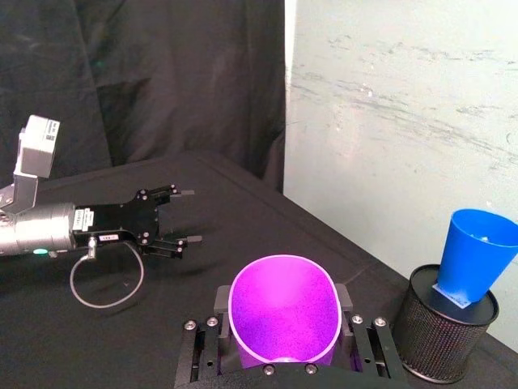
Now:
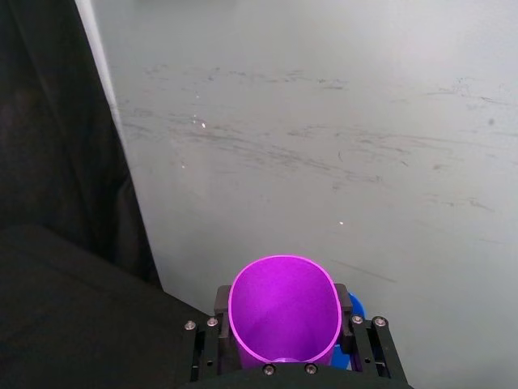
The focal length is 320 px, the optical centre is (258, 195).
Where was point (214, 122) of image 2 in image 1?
[382, 92]
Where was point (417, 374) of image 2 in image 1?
out of view
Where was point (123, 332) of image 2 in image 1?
[287, 234]
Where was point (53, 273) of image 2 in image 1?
[234, 185]
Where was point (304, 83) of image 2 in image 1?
[490, 63]
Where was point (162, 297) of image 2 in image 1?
[316, 220]
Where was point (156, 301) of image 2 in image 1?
[311, 222]
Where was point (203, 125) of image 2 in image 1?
[370, 93]
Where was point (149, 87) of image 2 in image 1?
[326, 55]
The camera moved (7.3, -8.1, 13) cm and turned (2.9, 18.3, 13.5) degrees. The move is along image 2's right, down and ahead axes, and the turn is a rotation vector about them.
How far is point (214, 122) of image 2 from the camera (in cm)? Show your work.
Match in image 1: (382, 92)
Lens distortion: small
Without the rotation = (382, 92) rotated by (-2.9, -18.3, -13.5) degrees = (251, 102)
Disparity in x = 251 - 214 = 37 px
Pixels from centre = 251 - 258 = -7 px
Depth = (focal length × move right - pixels from centre × move ahead) / disparity = (320 × 7.3 - (-7) × 13) / 37 = (2336 - (-91)) / 37 = 2427 / 37 = 65.6 cm
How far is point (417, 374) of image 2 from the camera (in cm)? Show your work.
Match in image 1: out of view, so can't triangulate
Estimated depth ≈ 62.2 cm
